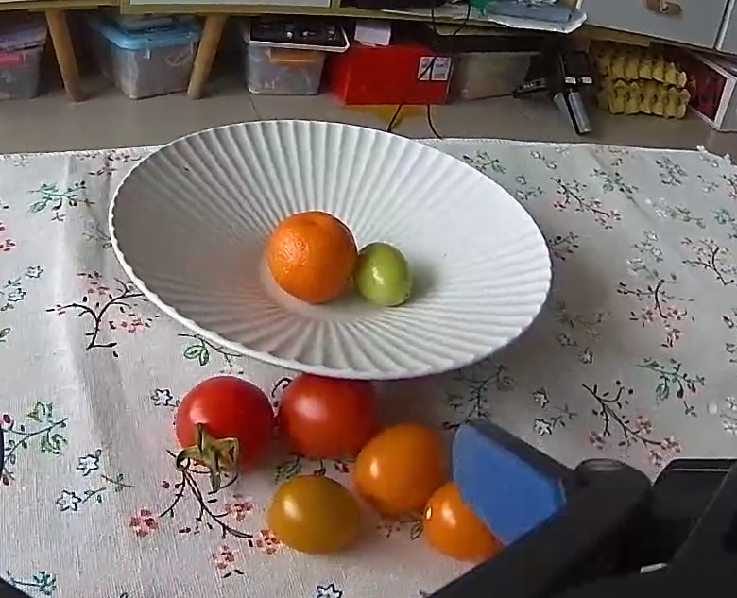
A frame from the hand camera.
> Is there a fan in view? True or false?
false
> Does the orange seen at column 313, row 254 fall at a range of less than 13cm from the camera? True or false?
false
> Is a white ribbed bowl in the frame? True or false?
true
